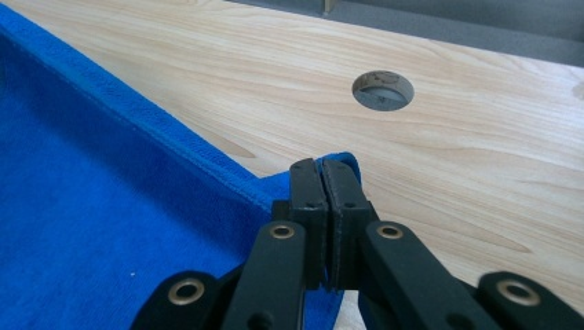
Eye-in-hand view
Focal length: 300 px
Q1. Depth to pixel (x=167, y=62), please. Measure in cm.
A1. Pixel (x=167, y=62) is at a depth of 29.6 centimeters.

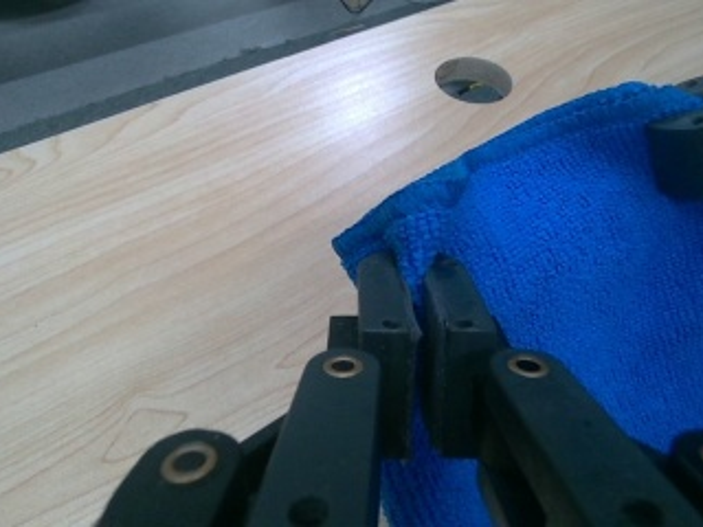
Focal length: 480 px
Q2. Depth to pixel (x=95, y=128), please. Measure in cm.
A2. Pixel (x=95, y=128) is at a depth of 27.1 centimeters.

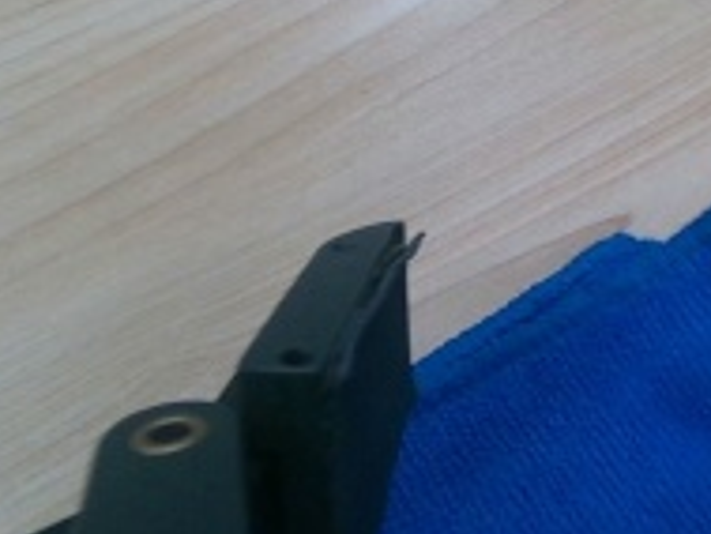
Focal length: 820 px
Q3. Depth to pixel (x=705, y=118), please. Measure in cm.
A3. Pixel (x=705, y=118) is at a depth of 17.9 centimeters.

